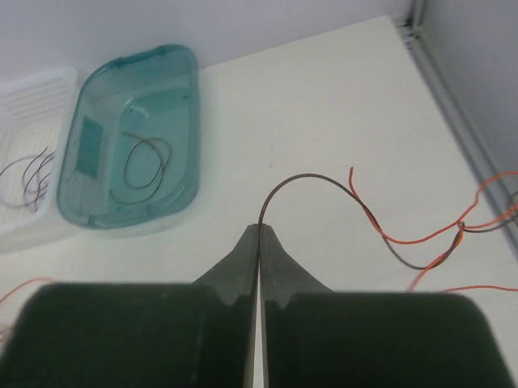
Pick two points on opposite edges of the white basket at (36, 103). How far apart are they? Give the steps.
Actual span ~ 34.8 cm
Edge pixels: (39, 73), (39, 243)
Span in the image = 243 - 73 = 170 px
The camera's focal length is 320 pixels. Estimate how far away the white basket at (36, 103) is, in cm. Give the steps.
Distance from the camera = focal length * actual span / span in the image = 320 * 34.8 / 170 = 65.5 cm
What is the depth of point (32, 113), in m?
0.701
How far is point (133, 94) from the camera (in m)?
0.686
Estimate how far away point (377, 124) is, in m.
0.531
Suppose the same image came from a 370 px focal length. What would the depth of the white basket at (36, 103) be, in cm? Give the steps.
Distance from the camera = focal length * actual span / span in the image = 370 * 34.8 / 170 = 75.7 cm
